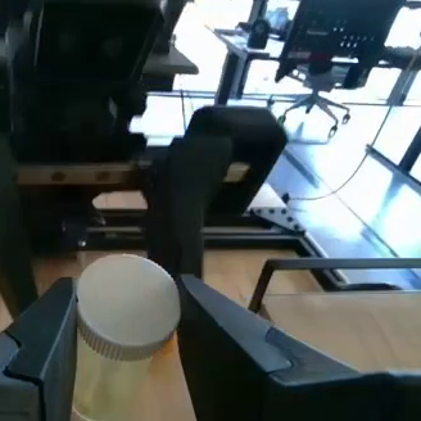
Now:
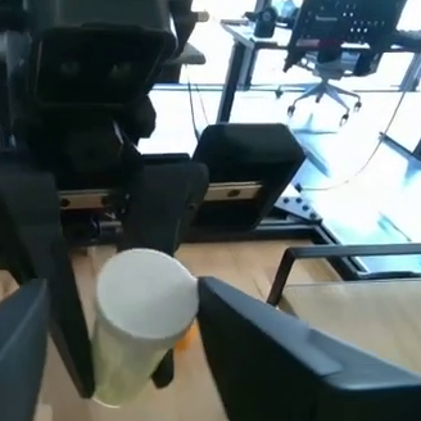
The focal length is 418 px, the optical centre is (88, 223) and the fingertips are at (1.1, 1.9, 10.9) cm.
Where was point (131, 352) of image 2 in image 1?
[113, 362]
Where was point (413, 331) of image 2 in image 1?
[382, 341]
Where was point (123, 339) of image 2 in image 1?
[105, 347]
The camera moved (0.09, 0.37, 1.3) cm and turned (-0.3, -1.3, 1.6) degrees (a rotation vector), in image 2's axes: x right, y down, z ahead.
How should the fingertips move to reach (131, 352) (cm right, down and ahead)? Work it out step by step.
Match in image 1: (113, 362)
Lens distortion: small
With the camera's turn undone = (113, 362) rotated by (0.3, 1.3, -1.6) degrees = (126, 359)
Shift in y = 359 − 352 = 7 px, too small to triangulate
Estimated depth ≈ 10.7 cm
Right of the camera = (x − centre x) × depth / focal length = (131 − 88) × 10.7 / 418 = 1.1 cm
Down from the camera = (y − centre y) × depth / focal length = (352 − 223) × 10.7 / 418 = 3.3 cm
From the fingertips = (right, down, depth) − fingertips = (1.1, 3.3, 10.7) − (1.1, 1.9, 10.9) = (0.0, 1.4, -0.2) cm
Between the fingers? maybe
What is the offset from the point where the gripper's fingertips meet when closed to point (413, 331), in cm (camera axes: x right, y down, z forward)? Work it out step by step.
Match in image 1: (382, 341)
Lens distortion: small
With the camera's turn undone = (382, 341) rotated by (0.3, 1.3, -1.6) degrees = (399, 332)
Shift in x = 399 − 413 = -14 px
Pixels from centre = 399 − 88 = 311 px
Depth = (focal length × move right − pixels from centre × move ahead) / shift = (418 × 0.09 − 311 × 1.3) / (-14) = (37.62 − 404.3) / (-14) = -366.68 / (-14) = 26.2 cm
Right of the camera ≈ 20.7 cm
Down from the camera ≈ 6.9 cm
From the fingertips = (right, down, depth) − fingertips = (20.7, 6.9, 26.2) − (1.1, 1.9, 10.9) = (19.6, 5.0, 15.3) cm
Between the fingers? no
